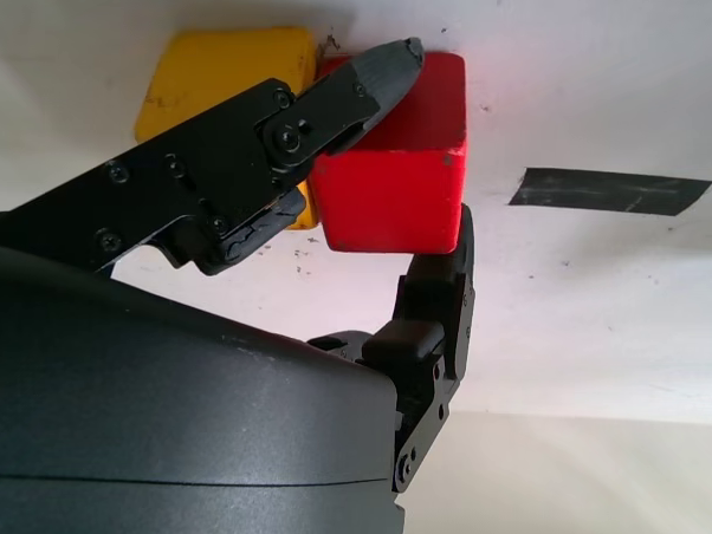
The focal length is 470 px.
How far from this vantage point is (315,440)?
77 millimetres

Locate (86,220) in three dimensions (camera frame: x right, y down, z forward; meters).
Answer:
(-0.042, -0.007, 0.072)

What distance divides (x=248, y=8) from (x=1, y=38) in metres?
0.09

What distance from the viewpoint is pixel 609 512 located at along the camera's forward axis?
67.3 cm

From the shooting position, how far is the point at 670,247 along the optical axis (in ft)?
0.84

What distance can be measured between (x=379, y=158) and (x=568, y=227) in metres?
0.16

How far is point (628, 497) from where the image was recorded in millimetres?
680

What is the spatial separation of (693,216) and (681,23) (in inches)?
4.79

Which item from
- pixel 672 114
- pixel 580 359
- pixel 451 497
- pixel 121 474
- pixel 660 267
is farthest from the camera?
pixel 451 497

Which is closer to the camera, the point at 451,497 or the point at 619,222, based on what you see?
the point at 619,222

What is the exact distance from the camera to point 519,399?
1.764 ft

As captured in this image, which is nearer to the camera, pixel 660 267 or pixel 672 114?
pixel 672 114

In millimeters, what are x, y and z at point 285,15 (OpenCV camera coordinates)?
(-22, -80, 147)

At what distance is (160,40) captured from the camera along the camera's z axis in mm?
158

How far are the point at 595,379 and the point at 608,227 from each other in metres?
0.27

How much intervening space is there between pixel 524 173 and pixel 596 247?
0.284 ft

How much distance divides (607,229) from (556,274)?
0.05 m

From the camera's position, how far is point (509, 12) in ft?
0.47

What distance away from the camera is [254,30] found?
0.493 ft

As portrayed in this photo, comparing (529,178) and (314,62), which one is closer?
(314,62)

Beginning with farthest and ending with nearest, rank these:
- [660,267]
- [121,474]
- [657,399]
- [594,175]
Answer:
[657,399] > [660,267] > [594,175] > [121,474]

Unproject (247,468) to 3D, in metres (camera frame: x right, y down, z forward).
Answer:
(-0.015, 0.029, 0.066)

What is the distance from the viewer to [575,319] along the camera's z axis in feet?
1.12
